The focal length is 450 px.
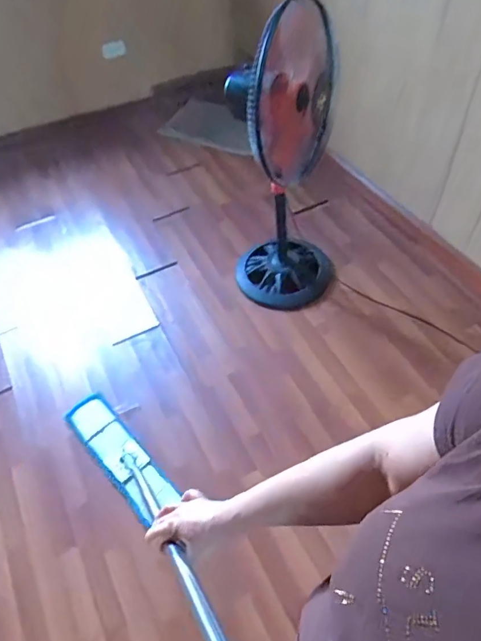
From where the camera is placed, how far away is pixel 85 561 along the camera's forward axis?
1237mm

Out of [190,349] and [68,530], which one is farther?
[190,349]

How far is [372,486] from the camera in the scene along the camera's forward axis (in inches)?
16.87

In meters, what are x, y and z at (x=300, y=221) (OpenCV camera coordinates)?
(0.273, -0.441, 2.146)

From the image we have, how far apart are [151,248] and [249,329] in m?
0.676

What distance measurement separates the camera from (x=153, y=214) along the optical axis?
2097mm

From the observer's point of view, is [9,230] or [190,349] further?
[9,230]

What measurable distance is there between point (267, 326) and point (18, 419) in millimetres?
928

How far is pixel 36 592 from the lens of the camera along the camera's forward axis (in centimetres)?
121.8

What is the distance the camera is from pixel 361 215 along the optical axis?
2020mm

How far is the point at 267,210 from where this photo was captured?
2.222 metres

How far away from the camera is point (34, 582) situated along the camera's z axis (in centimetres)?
123.3

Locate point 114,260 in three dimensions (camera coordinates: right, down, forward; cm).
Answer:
(-55.0, -25.4, 203.0)

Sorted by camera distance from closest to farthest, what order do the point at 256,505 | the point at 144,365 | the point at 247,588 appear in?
the point at 256,505
the point at 247,588
the point at 144,365

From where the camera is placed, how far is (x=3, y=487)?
139.7 cm

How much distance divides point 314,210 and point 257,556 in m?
1.529

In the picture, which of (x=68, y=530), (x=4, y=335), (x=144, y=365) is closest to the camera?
(x=68, y=530)

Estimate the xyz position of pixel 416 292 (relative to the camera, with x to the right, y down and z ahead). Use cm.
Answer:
(69.0, -10.3, 180.1)

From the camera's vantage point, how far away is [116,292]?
196.7 cm

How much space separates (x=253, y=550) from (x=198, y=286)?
105.9cm

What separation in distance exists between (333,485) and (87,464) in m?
1.154

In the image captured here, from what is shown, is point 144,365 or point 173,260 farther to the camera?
point 173,260

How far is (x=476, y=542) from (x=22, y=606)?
1.415m
